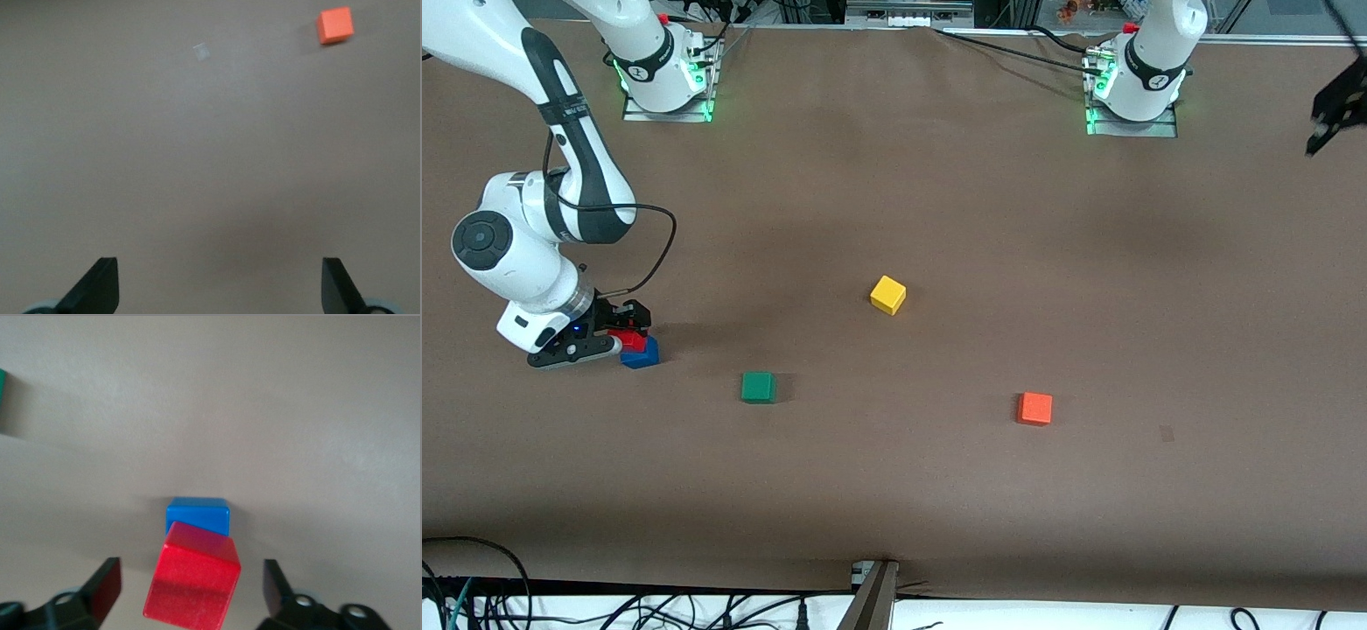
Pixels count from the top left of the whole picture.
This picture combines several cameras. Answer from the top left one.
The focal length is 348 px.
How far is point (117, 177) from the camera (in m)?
0.667
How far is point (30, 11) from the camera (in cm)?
64.7
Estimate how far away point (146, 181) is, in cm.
66.7
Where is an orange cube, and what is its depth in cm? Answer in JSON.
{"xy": [335, 25], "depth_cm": 59.8}
